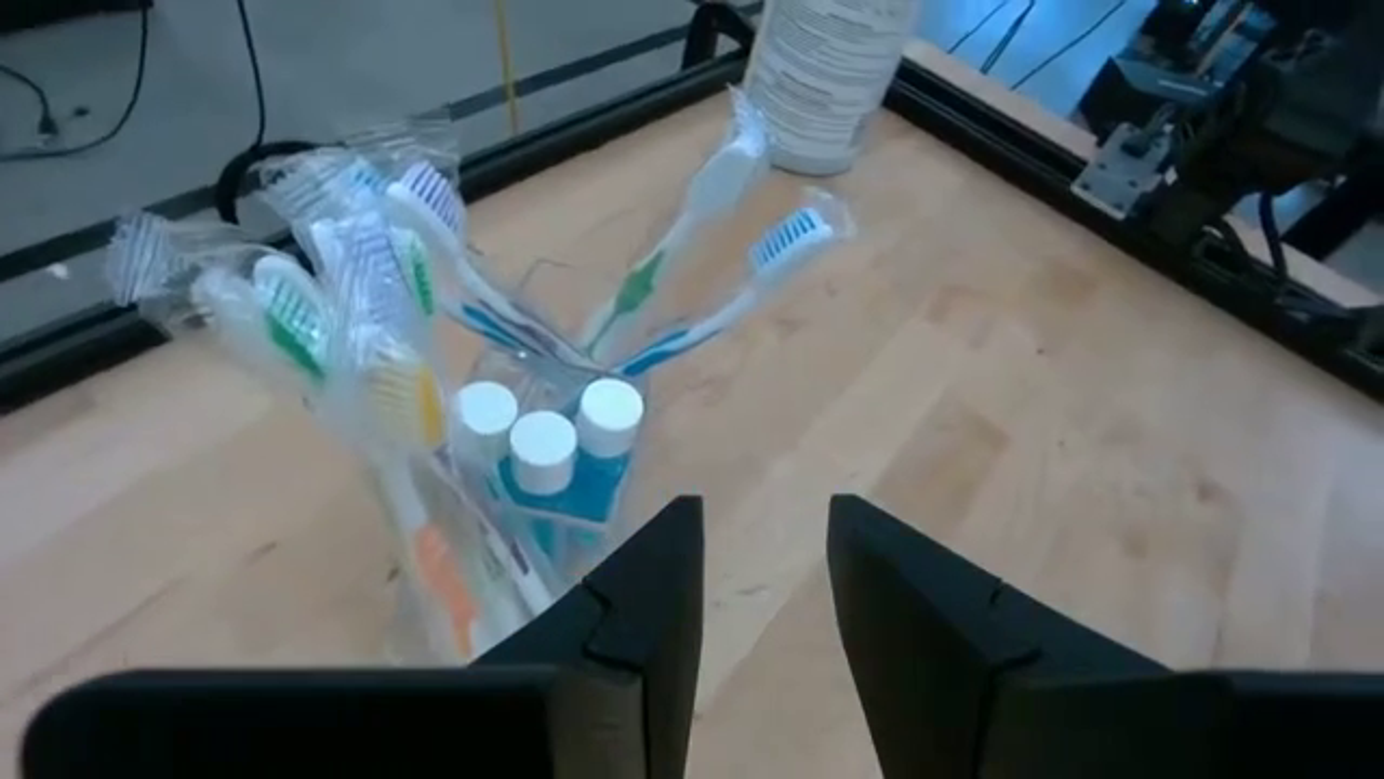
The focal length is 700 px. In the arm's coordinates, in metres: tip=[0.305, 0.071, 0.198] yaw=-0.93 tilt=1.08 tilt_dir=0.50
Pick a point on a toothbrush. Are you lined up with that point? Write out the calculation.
Toothbrush: pixel (805, 234)
Going straight down, the gripper lands: below the picture
Offset right in the picture: about 0.032 m
Offset up in the picture: about 0.125 m
Picture right, in the arm's axes = (cos(yaw), sin(yaw)) = (cos(-0.93), sin(-0.93)) = (0.598, -0.802)
Picture up, in the arm's axes = (-sin(yaw), cos(yaw)) = (0.802, 0.598)
Move = offset right * picture right + offset up * picture up = 0.032 * (0.598, -0.802) + 0.125 * (0.802, 0.598) = (0.119, 0.049) m
New position = tip + move = (0.305, 0.071) + (0.119, 0.049) = (0.424, 0.120) m
Distance to move = sqrt(0.119^2 + 0.049^2) = 0.129 m
Lined up (within 0.02 m)? 0.129 >= 0.02, so no
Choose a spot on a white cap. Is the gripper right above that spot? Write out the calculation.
White cap: pixel (613, 401)
Going straight down, the gripper lands: below the picture
Offset right in the picture: about -0.015 m
Offset up in the picture: about 0.105 m
Picture right, in the arm's axes = (cos(yaw), sin(yaw)) = (cos(-0.93), sin(-0.93)) = (0.598, -0.802)
Picture up, in the arm's axes = (-sin(yaw), cos(yaw)) = (0.802, 0.598)
Move = offset right * picture right + offset up * picture up = -0.015 * (0.598, -0.802) + 0.105 * (0.802, 0.598) = (0.075, 0.075) m
New position = tip + move = (0.305, 0.071) + (0.075, 0.075) = (0.380, 0.146) m
Distance to move = sqrt(0.075^2 + 0.075^2) = 0.106 m
Lined up (within 0.02 m)? 0.106 >= 0.02, so no
